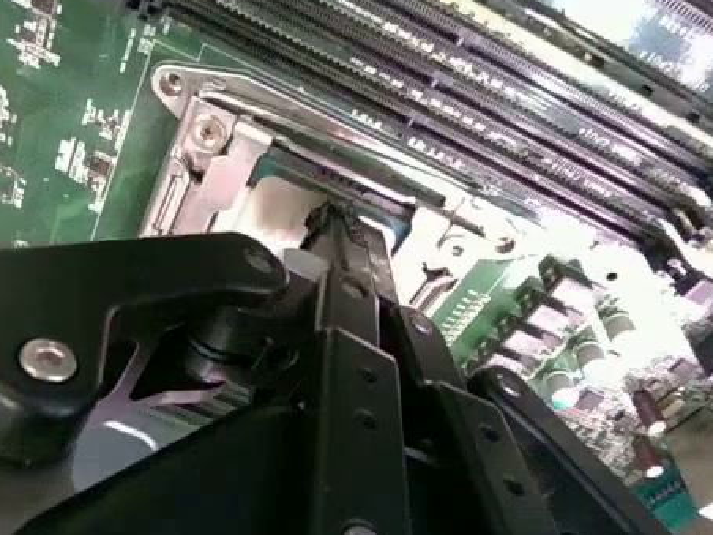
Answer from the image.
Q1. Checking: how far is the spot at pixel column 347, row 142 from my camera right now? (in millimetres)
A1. 153

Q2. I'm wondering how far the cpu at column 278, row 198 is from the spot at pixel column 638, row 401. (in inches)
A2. 5.2

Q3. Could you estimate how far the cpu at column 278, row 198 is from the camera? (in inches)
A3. 6.3

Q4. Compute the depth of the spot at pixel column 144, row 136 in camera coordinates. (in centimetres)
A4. 15.6

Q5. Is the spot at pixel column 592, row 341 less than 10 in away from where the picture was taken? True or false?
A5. True

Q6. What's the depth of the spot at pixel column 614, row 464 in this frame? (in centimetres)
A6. 22.5

